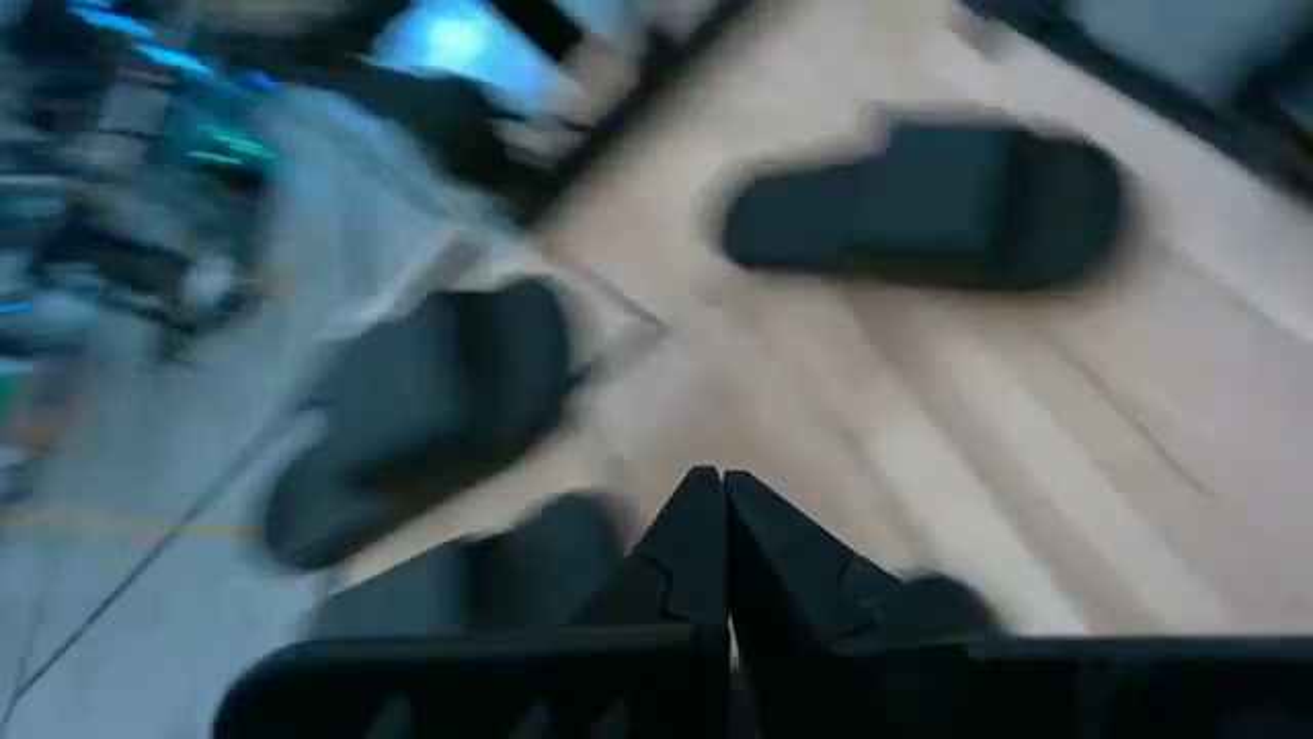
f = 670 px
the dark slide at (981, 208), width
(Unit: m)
Looks like 0.084 m.
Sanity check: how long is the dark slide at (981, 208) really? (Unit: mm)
Somewhere around 226 mm.
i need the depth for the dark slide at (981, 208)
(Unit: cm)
About 33.1 cm.
